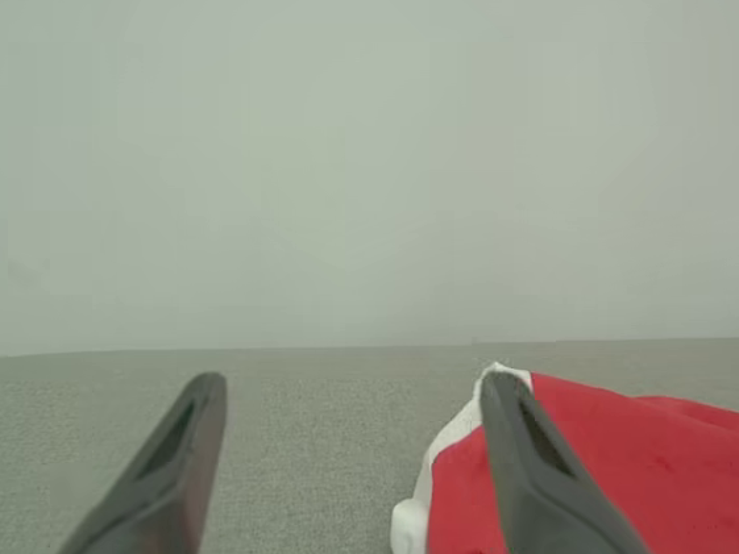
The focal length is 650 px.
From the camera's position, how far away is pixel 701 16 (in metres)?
0.59

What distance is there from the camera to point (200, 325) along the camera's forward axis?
61.9 cm

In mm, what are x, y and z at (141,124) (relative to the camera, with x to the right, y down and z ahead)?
(-197, -132, 560)

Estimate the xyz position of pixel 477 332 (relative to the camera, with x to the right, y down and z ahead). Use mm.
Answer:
(110, 57, 660)

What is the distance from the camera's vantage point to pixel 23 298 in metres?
0.59

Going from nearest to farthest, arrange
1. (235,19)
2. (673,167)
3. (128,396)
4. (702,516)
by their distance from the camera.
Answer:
(702,516), (128,396), (235,19), (673,167)

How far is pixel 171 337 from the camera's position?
62.0 centimetres

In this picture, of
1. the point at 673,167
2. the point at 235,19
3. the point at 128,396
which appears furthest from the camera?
the point at 673,167

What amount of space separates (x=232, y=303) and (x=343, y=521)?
14.46 inches

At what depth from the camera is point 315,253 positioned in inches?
24.15

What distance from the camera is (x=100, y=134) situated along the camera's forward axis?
55.8cm

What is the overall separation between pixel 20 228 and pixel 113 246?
0.08 metres

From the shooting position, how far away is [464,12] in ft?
1.86

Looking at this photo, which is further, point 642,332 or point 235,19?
point 642,332

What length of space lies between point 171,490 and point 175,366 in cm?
37.6

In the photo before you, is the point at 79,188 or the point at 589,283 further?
the point at 589,283

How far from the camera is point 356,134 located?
1.924 ft

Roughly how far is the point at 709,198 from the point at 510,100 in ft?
0.75

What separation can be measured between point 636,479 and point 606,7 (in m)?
0.46

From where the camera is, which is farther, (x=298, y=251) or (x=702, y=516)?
(x=298, y=251)

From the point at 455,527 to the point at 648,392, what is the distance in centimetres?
23.2

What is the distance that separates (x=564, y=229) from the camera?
2.092 ft

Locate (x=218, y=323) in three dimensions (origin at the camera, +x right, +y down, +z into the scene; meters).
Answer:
(-0.148, 0.045, 0.621)
